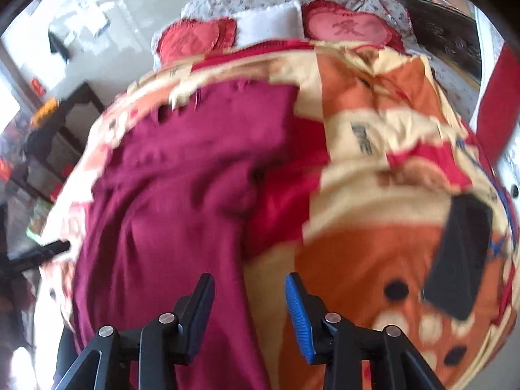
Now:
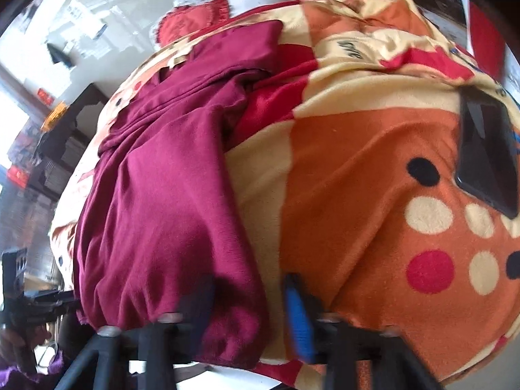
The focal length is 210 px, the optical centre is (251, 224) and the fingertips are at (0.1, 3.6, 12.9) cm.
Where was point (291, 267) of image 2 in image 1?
[288, 362]
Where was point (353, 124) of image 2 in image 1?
[351, 247]
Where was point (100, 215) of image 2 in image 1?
[104, 275]
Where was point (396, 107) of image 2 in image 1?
[392, 224]
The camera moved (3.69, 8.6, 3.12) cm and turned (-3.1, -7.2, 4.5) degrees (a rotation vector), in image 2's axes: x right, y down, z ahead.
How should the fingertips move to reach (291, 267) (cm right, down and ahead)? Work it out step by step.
Match in image 1: (288, 362)
Lens distortion: too large to triangulate
Estimated depth ≈ 12.1 cm
Right of the camera ≈ 2.4 cm
Down from the camera ≈ 2.6 cm
From the fingertips = (right, down, depth) - fingertips = (2.4, 2.6, 12.1) - (0.1, 3.6, 12.9) = (2.3, -1.0, -0.8) cm
Is that point where the fingertips would close? maybe
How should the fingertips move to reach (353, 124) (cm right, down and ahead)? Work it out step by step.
Match in image 1: (351, 247)
Lens distortion: too large to triangulate
Estimated depth ≈ 14.7 cm
Right of the camera ≈ 8.6 cm
Down from the camera ≈ -8.5 cm
From the fingertips = (right, down, depth) - fingertips = (8.6, -8.5, 14.7) - (0.1, 3.6, 12.9) = (8.5, -12.1, 1.8) cm
Is that point where the fingertips would close? no
